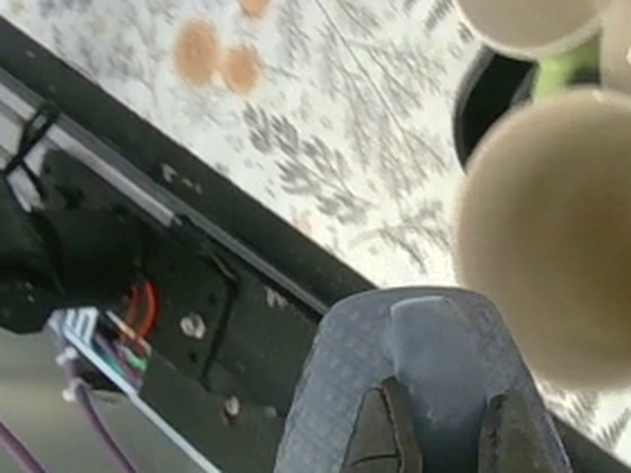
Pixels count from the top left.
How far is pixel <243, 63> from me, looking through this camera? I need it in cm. That's 58 cm.
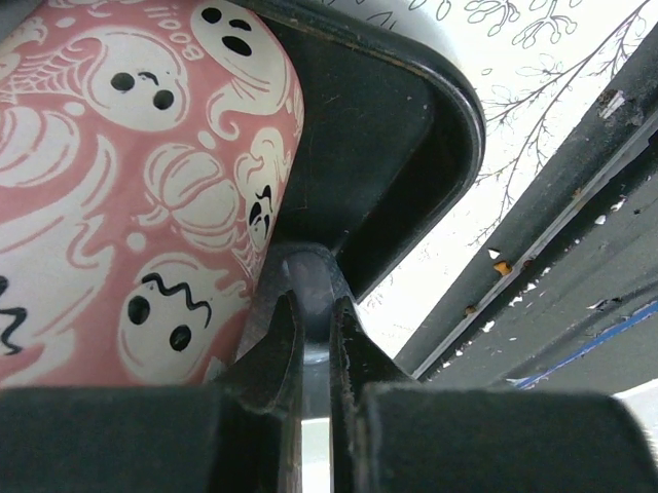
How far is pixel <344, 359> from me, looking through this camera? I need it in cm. That's 9 cm.
